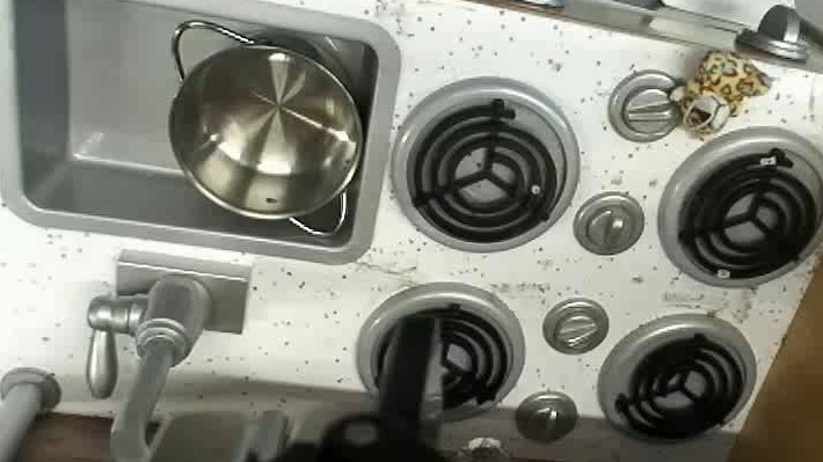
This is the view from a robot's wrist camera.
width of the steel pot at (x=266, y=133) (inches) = 5.0
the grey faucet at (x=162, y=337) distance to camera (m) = 0.567
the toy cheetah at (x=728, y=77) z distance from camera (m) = 0.578
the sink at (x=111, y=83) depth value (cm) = 60.2
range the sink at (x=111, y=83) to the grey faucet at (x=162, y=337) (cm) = 18.7
